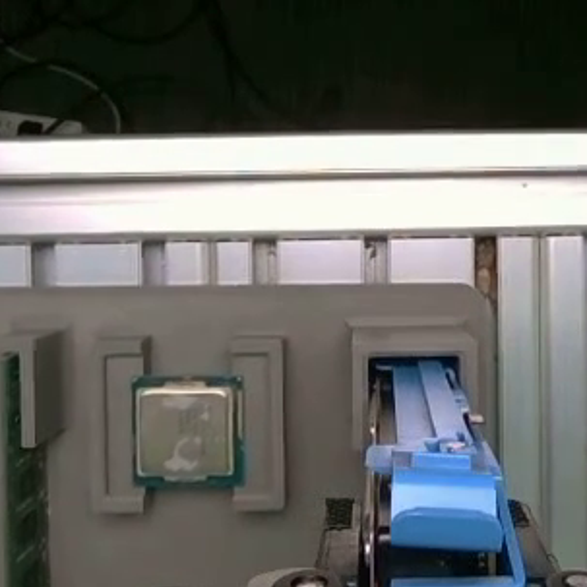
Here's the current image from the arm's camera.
Before I do anything, I need to know how wide the square silver processor chip is. 34 millimeters.
Find the distance between the square silver processor chip and the camera. 256 millimeters.
